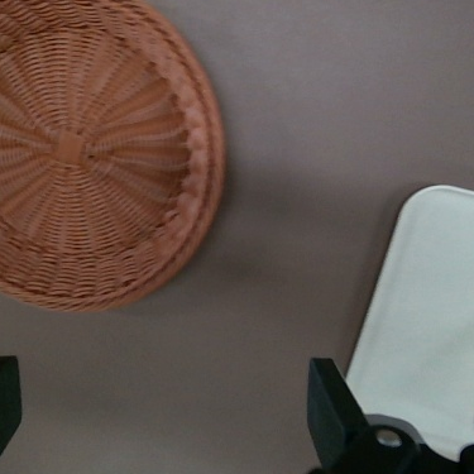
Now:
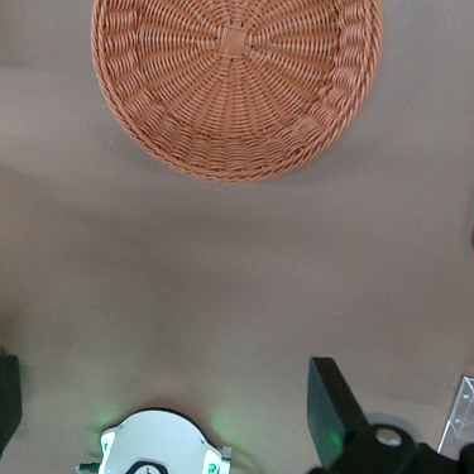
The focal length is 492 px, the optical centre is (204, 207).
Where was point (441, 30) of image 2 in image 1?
[305, 166]
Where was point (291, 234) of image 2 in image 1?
[133, 368]
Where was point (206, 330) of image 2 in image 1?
[34, 464]
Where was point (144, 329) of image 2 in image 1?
out of view
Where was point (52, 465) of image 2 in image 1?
out of view
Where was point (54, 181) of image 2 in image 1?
out of view
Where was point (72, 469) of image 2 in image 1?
out of view
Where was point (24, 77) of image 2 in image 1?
out of view
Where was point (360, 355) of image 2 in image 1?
out of view
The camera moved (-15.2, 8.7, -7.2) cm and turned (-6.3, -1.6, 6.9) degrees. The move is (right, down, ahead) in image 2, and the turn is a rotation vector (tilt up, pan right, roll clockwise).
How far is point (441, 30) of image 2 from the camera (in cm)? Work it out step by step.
Match in image 1: (305, 166)
Lens distortion: small
Without the rotation = (305, 166) rotated by (6.3, 1.6, -6.9) degrees = (312, 97)
Parallax in x = 312 − 441 = -129 px
Pixels from centre = 312 − 204 = 108 px
Depth = (focal length × move right − pixels from centre × move ahead) ÷ parallax = (492 × (-15.2) − 108 × (-7.2)) ÷ (-129) = (-7478.4 − (-777.6)) ÷ (-129) = -6700.8 ÷ (-129) = 51.9 cm
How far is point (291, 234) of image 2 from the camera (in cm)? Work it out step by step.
Match in image 1: (133, 368)
Lens distortion: small
Without the rotation = (133, 368) rotated by (6.3, 1.6, -6.9) degrees = (165, 316)
Parallax in x = 165 − 291 = -126 px
Pixels from centre = 165 − 204 = -39 px
Depth = (focal length × move right − pixels from centre × move ahead) ÷ parallax = (492 × (-15.2) − (-39) × (-7.2)) ÷ (-126) = (-7478.4 − 280.8) ÷ (-126) = -7759.2 ÷ (-126) = 61.6 cm
